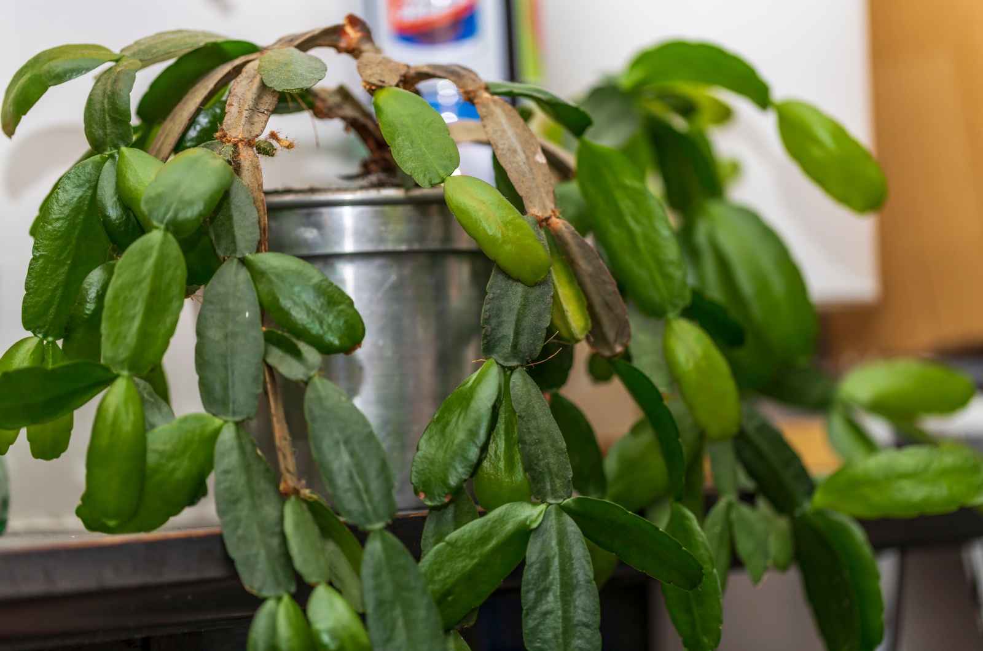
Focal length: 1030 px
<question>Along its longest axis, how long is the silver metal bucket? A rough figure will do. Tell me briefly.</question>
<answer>Somewhere around 13 cm.</answer>
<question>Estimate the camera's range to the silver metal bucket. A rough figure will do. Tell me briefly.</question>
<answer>42 cm or so.</answer>
